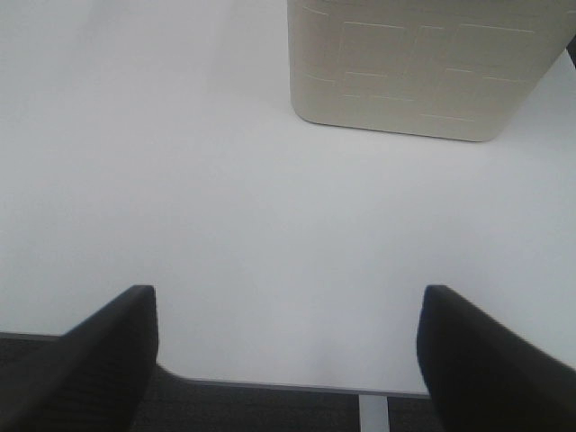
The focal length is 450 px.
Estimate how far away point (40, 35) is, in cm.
44.5
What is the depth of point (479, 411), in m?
0.09
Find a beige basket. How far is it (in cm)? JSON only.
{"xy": [423, 72], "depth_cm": 31.0}
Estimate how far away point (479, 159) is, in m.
0.37
